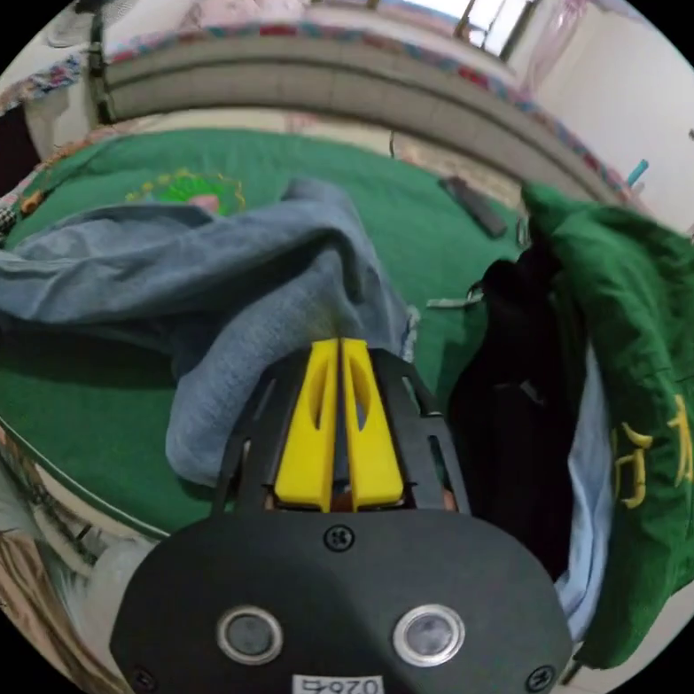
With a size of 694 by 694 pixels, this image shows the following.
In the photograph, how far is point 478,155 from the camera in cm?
124.8

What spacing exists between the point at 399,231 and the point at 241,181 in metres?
0.400

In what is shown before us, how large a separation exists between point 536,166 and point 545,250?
179.7 cm

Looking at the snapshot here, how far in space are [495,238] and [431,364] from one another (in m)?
0.497

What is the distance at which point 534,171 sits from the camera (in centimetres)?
122.3

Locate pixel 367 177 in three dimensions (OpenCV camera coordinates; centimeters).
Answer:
(5.4, -45.5, 58.2)

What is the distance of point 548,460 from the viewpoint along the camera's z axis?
0.679 ft

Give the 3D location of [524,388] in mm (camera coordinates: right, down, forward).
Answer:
(222, 51, 263)

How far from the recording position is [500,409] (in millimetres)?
277

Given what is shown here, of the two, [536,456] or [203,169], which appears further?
[203,169]

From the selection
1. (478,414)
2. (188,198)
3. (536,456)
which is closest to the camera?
(536,456)

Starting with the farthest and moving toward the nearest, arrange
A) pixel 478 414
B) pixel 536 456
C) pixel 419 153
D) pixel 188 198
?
pixel 419 153 → pixel 188 198 → pixel 478 414 → pixel 536 456

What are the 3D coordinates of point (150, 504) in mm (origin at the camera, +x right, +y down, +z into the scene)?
(-251, 200, 218)

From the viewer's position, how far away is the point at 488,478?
25.8 cm

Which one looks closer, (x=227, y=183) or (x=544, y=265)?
(x=544, y=265)

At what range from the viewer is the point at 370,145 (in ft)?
2.333

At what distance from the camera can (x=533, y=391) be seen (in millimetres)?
253

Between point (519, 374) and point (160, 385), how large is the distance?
1.562ft

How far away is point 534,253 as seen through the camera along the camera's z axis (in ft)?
1.019

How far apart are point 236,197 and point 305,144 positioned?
12.88 inches

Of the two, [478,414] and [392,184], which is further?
[392,184]

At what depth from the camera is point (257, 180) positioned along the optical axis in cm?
50.5

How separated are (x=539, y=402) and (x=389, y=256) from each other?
0.375m
